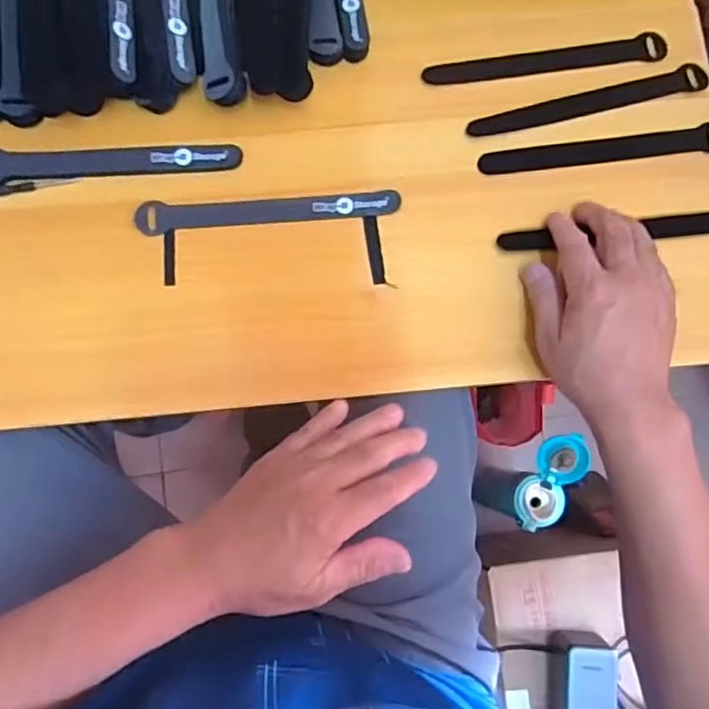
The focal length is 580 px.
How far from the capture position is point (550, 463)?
68.9cm

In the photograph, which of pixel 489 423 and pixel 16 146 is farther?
pixel 489 423

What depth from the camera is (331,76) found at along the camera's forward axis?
18.33 inches

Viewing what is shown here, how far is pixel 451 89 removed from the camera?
1.528ft

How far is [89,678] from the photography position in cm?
30.3

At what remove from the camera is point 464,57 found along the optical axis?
0.469m

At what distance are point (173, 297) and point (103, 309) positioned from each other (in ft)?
0.168

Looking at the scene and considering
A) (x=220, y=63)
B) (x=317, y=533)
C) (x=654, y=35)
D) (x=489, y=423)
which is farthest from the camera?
(x=489, y=423)

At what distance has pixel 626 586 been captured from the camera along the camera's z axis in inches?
14.88

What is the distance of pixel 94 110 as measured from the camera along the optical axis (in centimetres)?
45.7

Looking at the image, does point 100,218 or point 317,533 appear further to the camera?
point 100,218

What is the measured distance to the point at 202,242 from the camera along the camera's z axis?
445 mm

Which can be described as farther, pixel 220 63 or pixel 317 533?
pixel 220 63

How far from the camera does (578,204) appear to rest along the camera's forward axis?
1.452ft

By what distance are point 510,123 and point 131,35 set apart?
0.971 feet

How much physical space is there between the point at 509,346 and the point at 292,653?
25.5 centimetres

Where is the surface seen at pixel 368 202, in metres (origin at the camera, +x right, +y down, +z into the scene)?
(0.011, -0.117, 0.445)

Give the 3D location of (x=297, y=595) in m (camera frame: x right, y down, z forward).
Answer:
(-0.033, 0.139, 0.333)

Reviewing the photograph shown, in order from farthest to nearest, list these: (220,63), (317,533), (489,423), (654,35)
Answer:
(489,423) > (654,35) > (220,63) > (317,533)

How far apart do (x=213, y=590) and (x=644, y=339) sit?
1.013ft

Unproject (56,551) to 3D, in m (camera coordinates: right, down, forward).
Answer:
(-0.243, 0.161, 0.472)

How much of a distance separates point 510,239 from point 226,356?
233mm

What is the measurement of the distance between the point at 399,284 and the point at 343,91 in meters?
0.165
